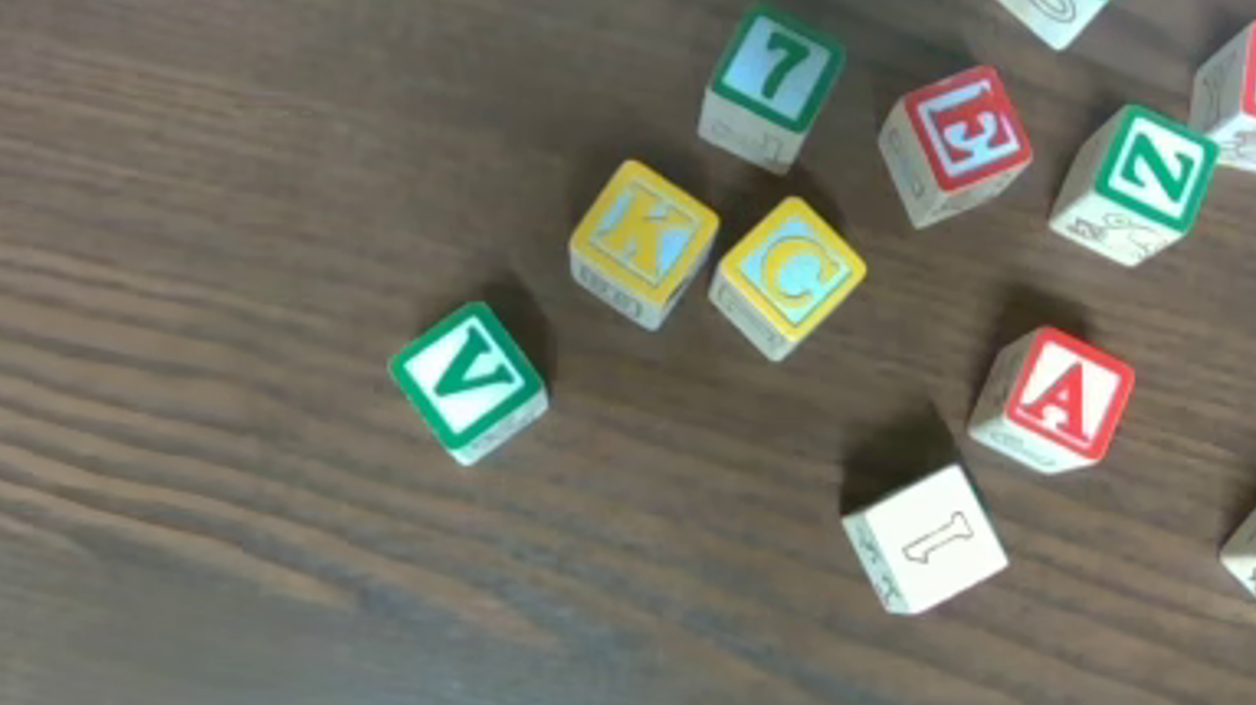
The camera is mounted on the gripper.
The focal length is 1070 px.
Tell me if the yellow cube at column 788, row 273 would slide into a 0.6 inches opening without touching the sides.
no
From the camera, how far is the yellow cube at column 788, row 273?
28.3 centimetres
